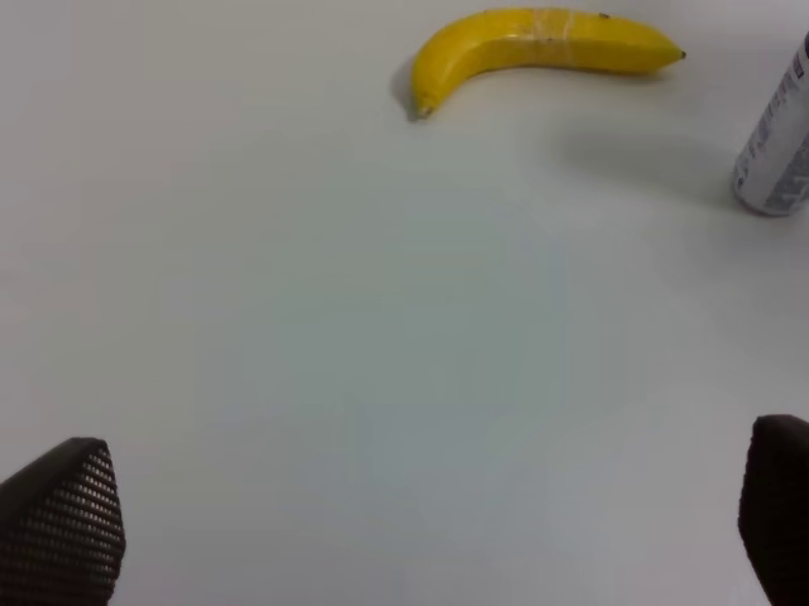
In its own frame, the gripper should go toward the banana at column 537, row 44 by 8.3 centimetres to the right and 2.8 centimetres up.
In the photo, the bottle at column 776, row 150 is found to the right of the gripper.
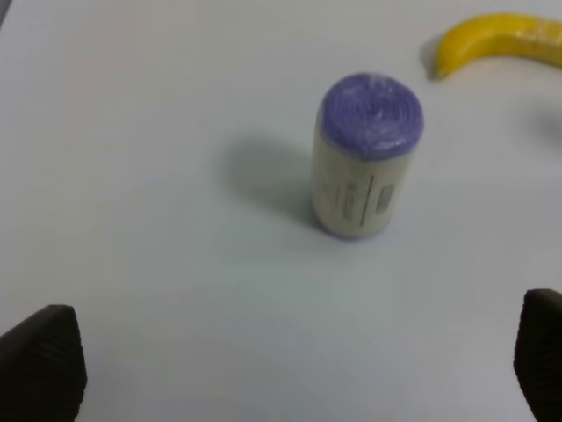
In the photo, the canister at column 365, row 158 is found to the right of the gripper.
